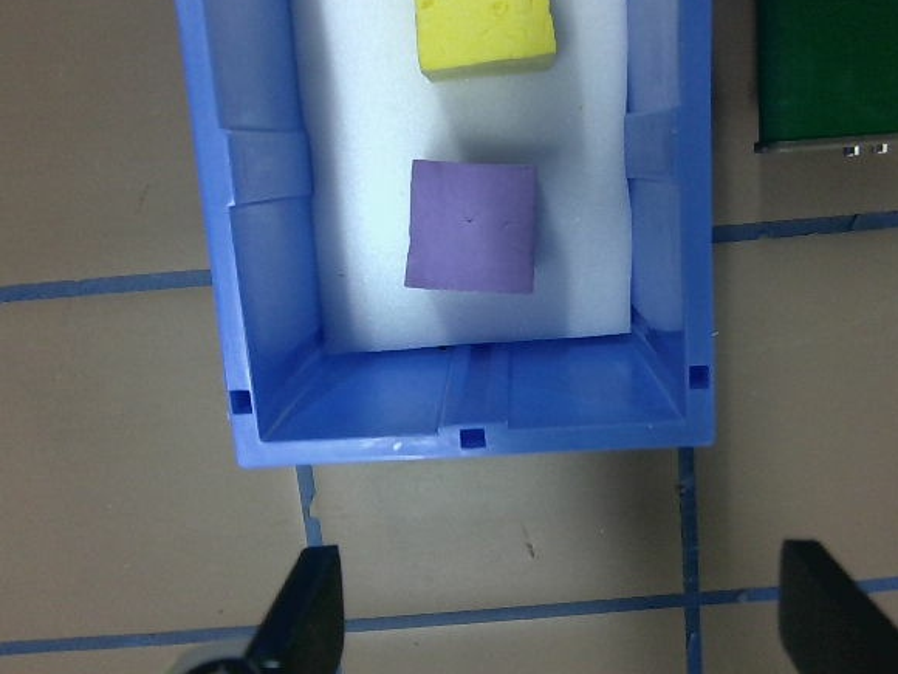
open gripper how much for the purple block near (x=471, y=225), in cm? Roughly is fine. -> about 6 centimetres
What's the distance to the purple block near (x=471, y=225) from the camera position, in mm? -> about 336 millimetres
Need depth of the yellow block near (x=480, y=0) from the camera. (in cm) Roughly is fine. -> about 31 centimetres
